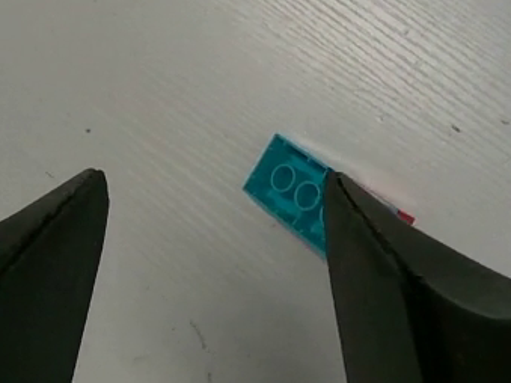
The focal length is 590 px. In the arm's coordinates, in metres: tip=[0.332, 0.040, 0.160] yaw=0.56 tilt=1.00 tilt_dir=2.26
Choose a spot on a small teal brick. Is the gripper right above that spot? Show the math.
Small teal brick: pixel (287, 183)
Where the gripper would land: (280, 183)
Gap right in the image: about 0.003 m
Gap up in the image: about 0.001 m
Image right, in the arm's axes = (cos(yaw), sin(yaw)) = (cos(0.56), sin(0.56)) = (0.847, 0.531)
Image up, in the arm's axes = (-sin(yaw), cos(yaw)) = (-0.531, 0.847)
Move = gap right * image right + gap up * image up = 0.003 * (0.847, 0.531) + 0.001 * (-0.531, 0.847) = (0.002, 0.002) m
Goal = tip + move = (0.332, 0.040) + (0.002, 0.002) = (0.334, 0.042) m
Length of the move = sqrt(0.002^2 + 0.002^2) = 0.003 m
Lined up (within 0.02 m)? 0.003 < 0.02, so yes
